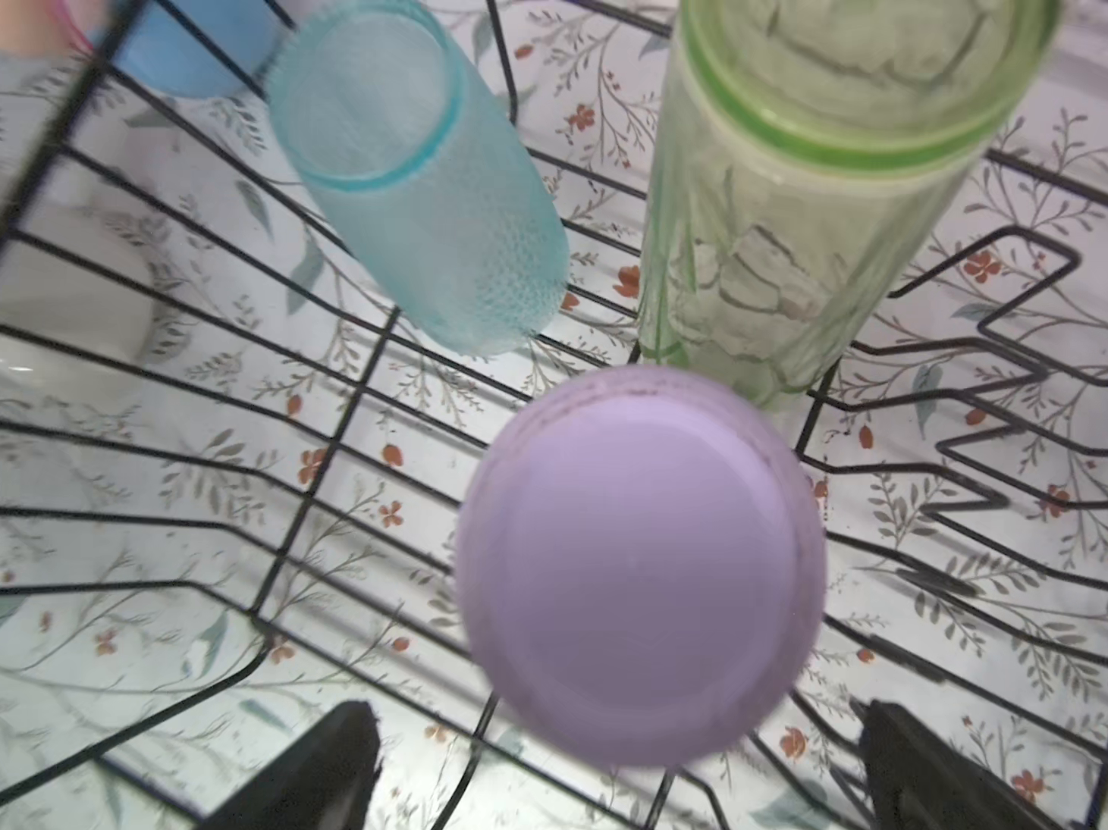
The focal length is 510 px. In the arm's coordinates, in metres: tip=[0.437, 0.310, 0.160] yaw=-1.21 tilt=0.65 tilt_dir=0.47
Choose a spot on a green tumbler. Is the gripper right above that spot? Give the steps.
Green tumbler: at (806, 205)
Going straight down, the gripper lands at: (616, 733)
Error right in the image ≈ 0.035 m
Error up in the image ≈ 0.086 m
Image right, in the arm's axes = (cos(yaw), sin(yaw)) = (cos(-1.21), sin(-1.21)) = (0.353, -0.936)
Image up, in the arm's axes = (-sin(yaw), cos(yaw)) = (0.936, 0.353)
Move = error right · image right + error up · image up = 0.035 · (0.353, -0.936) + 0.086 · (0.936, 0.353) = (0.093, -0.002) m
Goal = tip + move = (0.437, 0.310) + (0.093, -0.002) = (0.530, 0.308) m
Distance to move = √(0.093² + (-0.002)²) = 0.093 m
Lined up (within 0.02 m)? 0.093 ≥ 0.02, so no
